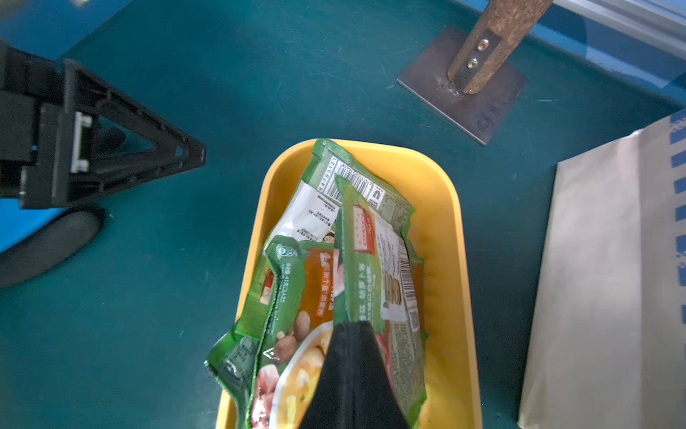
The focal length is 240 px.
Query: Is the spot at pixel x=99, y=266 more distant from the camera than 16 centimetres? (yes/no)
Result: Yes.
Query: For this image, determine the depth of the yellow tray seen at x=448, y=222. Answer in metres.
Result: 0.21 metres.
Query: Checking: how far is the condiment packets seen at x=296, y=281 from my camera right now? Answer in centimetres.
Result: 16 centimetres.
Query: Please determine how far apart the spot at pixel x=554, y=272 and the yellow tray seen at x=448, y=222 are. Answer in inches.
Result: 5 inches.
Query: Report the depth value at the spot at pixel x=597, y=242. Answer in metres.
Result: 0.22 metres.
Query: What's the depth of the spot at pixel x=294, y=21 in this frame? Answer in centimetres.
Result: 36 centimetres.
